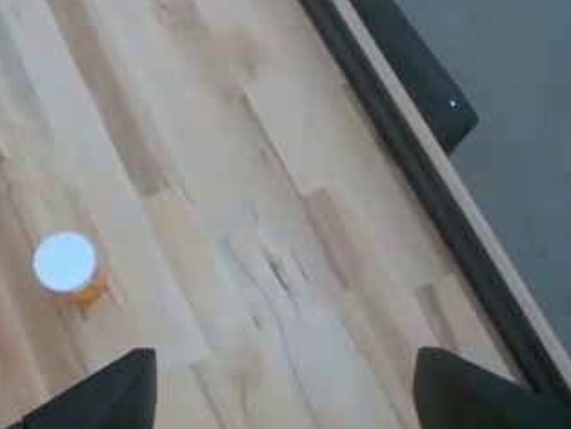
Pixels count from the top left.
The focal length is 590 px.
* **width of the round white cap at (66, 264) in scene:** 4.6 cm
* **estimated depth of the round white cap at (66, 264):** 43.0 cm
